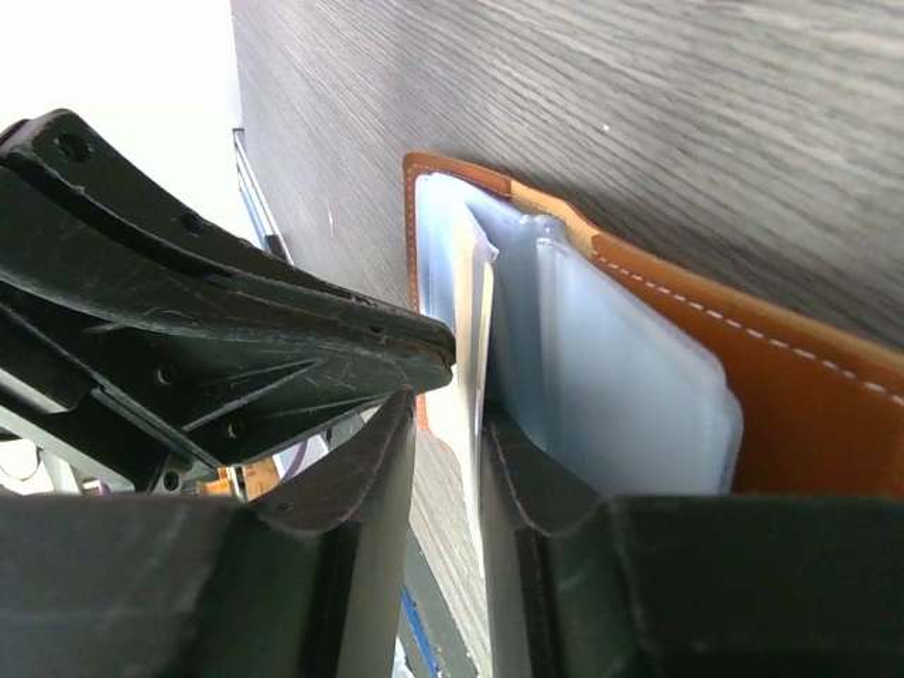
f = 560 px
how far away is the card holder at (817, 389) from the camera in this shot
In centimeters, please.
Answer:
roughly 7.6 cm
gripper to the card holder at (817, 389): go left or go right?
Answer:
right
